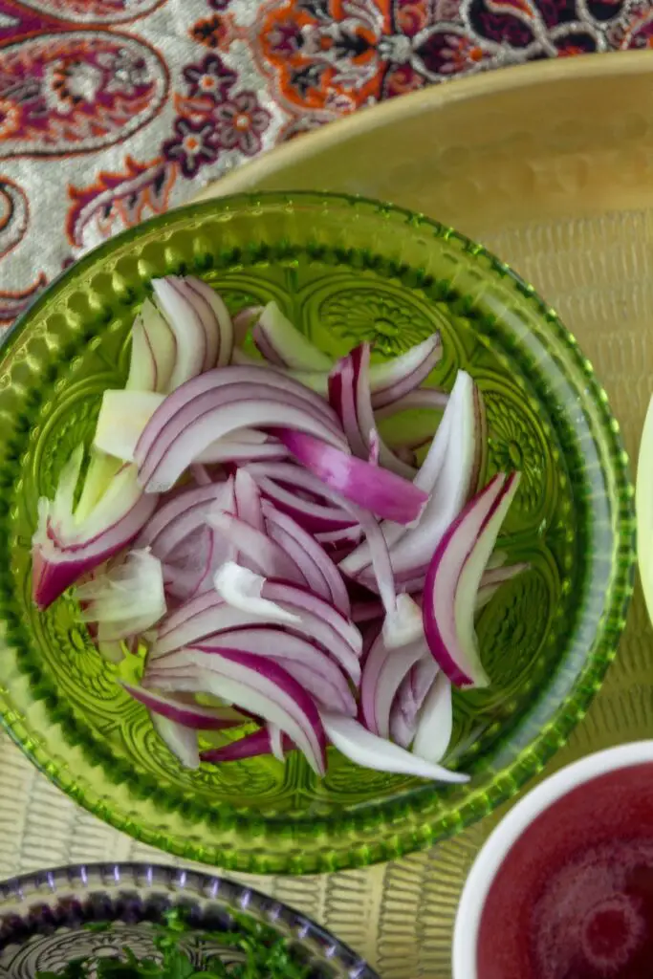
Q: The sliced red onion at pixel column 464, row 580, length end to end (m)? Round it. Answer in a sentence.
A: Measured end to end, the sliced red onion at pixel column 464, row 580 is approximately 0.05 meters.
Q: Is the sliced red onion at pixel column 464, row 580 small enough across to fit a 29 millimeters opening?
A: yes
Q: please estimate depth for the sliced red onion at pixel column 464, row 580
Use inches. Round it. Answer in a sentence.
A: Measured from the camera, the sliced red onion at pixel column 464, row 580 is 15 inches away.
